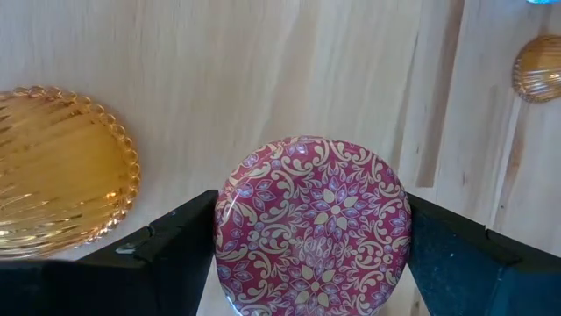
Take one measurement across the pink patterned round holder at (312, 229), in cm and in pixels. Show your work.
Physical size ≈ 6.0 cm
Edge pixels: (216, 226), (410, 226)
Size in the image = 410 - 216 = 194 px
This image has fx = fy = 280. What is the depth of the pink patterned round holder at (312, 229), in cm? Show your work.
Depth = focal length × physical size / size in the image = 280 × 6.0 / 194 = 8.7 cm
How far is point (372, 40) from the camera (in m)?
0.27
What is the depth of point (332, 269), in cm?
8.0
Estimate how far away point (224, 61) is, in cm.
25.7
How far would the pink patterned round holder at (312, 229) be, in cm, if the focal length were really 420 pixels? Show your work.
Depth = focal length × physical size / size in the image = 420 × 6.0 / 194 = 13.0 cm
